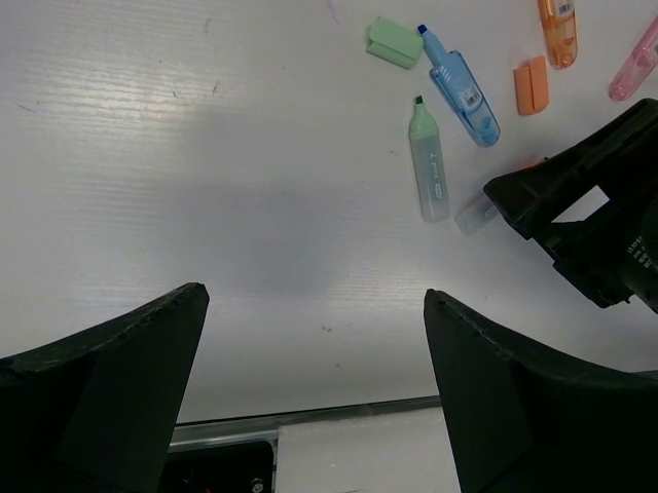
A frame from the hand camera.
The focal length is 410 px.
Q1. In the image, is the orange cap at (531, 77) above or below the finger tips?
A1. above

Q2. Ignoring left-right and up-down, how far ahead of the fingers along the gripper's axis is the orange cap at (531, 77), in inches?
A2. ~9.4 in

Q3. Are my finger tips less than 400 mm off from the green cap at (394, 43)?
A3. yep

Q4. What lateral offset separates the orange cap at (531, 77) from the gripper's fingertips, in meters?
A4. right 0.170 m

